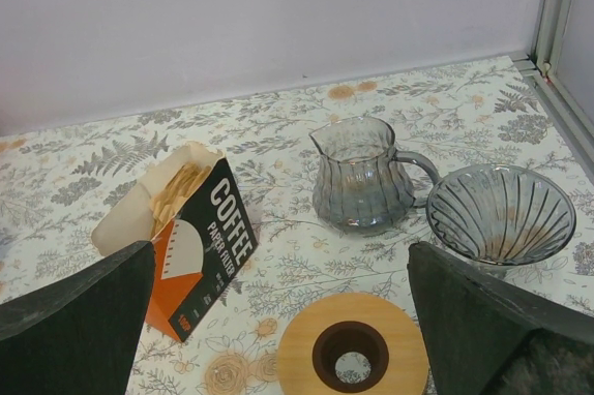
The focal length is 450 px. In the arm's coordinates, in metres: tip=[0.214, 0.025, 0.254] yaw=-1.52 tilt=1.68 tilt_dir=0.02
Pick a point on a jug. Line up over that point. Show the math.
Jug: pixel (364, 199)
Spot straight below the gripper: below the image
Gap right in the image ≈ 0.037 m
Gap up in the image ≈ 0.225 m
Image right, in the arm's axes = (cos(yaw), sin(yaw)) = (cos(-1.52), sin(-1.52)) = (0.051, -0.999)
Image up, in the arm's axes = (-sin(yaw), cos(yaw)) = (0.999, 0.051)
Move = gap right × image right + gap up × image up = 0.037 × (0.051, -0.999) + 0.225 × (0.999, 0.051) = (0.227, -0.025) m
New position = tip + move = (0.214, 0.025) + (0.227, -0.025) = (0.441, 0.000) m
Distance to move = √(0.227² + (-0.025)²) = 0.228 m
Lined up before moving (within 0.02 m)? 0.228 ≥ 0.02, so no
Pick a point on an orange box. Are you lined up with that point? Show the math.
Orange box: pixel (206, 242)
Spot straight below the gripper: below the image
Gap right in the image ≈ -0.112 m
Gap up in the image ≈ 0.176 m
Image right, in the arm's axes = (cos(yaw), sin(yaw)) = (cos(-1.52), sin(-1.52)) = (0.051, -0.999)
Image up, in the arm's axes = (-sin(yaw), cos(yaw)) = (0.999, 0.051)
Move = gap right × image right + gap up × image up = -0.112 × (0.051, -0.999) + 0.176 × (0.999, 0.051) = (0.170, 0.121) m
New position = tip + move = (0.214, 0.025) + (0.170, 0.121) = (0.384, 0.146) m
Distance to move = √(0.170² + 0.121²) = 0.209 m
Lined up (within 0.02 m)? 0.209 ≥ 0.02, so no
